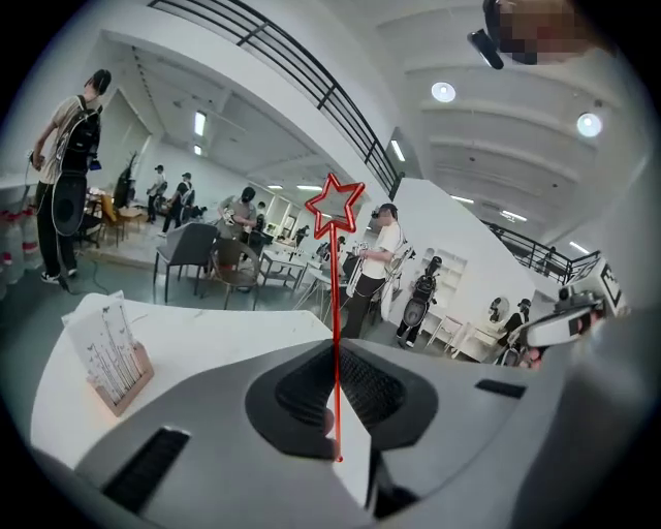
**Distance of pixel (426, 259) from the lens? No need to be exact.**
Around 323 centimetres.

**Distance of pixel (473, 226) from the lens? No need to be exact.**
Around 279 centimetres.

**Distance of pixel (462, 167) from the lens? No need to be exact.**
Around 470 centimetres.

**Distance of pixel (446, 216) from the lens? No need to be exact.**
Around 315 centimetres.

**Distance of pixel (278, 154) from the lens? No need to be exact.**
Around 316 centimetres.

**Distance of pixel (368, 192) from the lens? No need to be exact.**
Around 322 centimetres.

**What distance is pixel (360, 214) from the camera at? No need to be exact.**
Around 361 centimetres.

**How much is the distance from pixel (473, 226) to pixel (462, 167)? No need to be exact.**
Around 419 centimetres.

